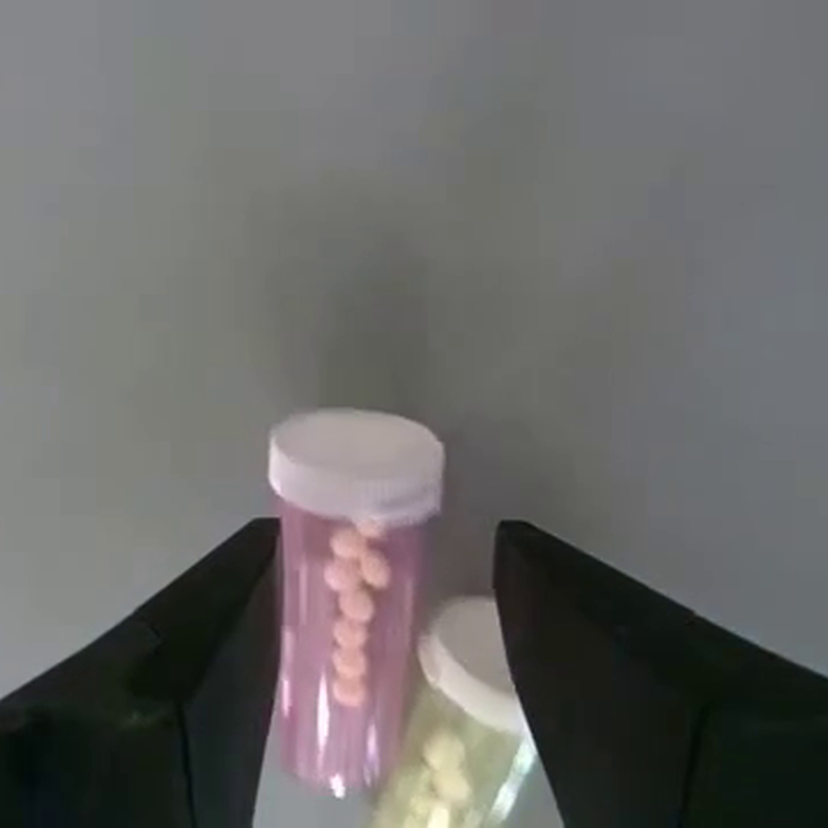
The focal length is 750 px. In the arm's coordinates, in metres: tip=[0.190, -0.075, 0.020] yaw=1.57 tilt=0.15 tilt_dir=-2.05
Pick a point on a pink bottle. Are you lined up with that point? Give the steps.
Pink bottle: at (355, 612)
Going straight down, the gripper lands at: (394, 542)
Offset right in the image ≈ -0.005 m
Offset up in the image ≈ -0.012 m
Image right, in the arm's axes = (cos(yaw), sin(yaw)) = (cos(1.57), sin(1.57)) = (0.001, 1.000)
Image up, in the arm's axes = (-sin(yaw), cos(yaw)) = (-1.000, 0.001)
Move = offset right * image right + offset up * image up = -0.005 * (0.001, 1.000) + (-0.012) * (-1.000, 0.001) = (0.012, -0.005) m
Target = tip + move = (0.190, -0.075) + (0.012, -0.005) = (0.202, -0.080) m
Length of the move = sqrt(0.012^2 + (-0.005)^2) = 0.013 m
Lined up (within 0.02 m)? 0.013 < 0.02, so yes
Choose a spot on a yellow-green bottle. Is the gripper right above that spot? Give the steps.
Yellow-green bottle: at (445, 725)
Going straight down, the gripper lands at: (394, 542)
Offset right in the image ≈ 0.010 m
Offset up in the image ≈ -0.036 m
Image right, in the arm's axes = (cos(yaw), sin(yaw)) = (cos(1.57), sin(1.57)) = (0.001, 1.000)
Image up, in the arm's axes = (-sin(yaw), cos(yaw)) = (-1.000, 0.001)
Move = offset right * image right + offset up * image up = 0.010 * (0.001, 1.000) + (-0.036) * (-1.000, 0.001) = (0.036, 0.010) m
Target = tip + move = (0.190, -0.075) + (0.036, 0.010) = (0.226, -0.065) m
Length of the move = sqrt(0.036^2 + 0.010^2) = 0.037 m
Lined up (within 0.02 m)? 0.037 >= 0.02, so no
